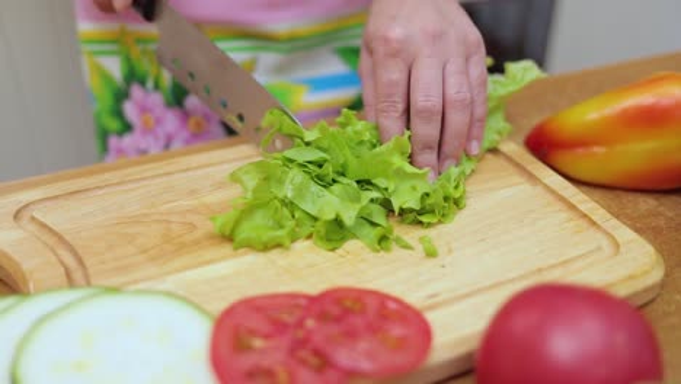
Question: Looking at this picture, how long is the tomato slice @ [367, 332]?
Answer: 6.9 cm, roughly.

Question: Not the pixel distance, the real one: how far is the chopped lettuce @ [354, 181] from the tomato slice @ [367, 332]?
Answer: Just about 16.2 cm.

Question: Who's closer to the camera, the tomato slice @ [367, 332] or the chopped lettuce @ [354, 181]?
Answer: Closer: the tomato slice

